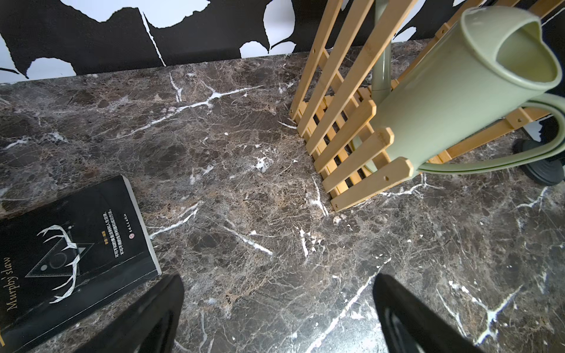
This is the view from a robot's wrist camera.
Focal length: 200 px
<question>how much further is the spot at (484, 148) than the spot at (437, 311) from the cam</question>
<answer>0.159 m</answer>
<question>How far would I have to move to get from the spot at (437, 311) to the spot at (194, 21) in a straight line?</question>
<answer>0.612 m</answer>
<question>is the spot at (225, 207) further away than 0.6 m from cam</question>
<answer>no</answer>
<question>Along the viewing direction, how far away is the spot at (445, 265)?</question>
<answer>0.343 m</answer>
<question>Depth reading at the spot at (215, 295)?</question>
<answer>0.270 m</answer>
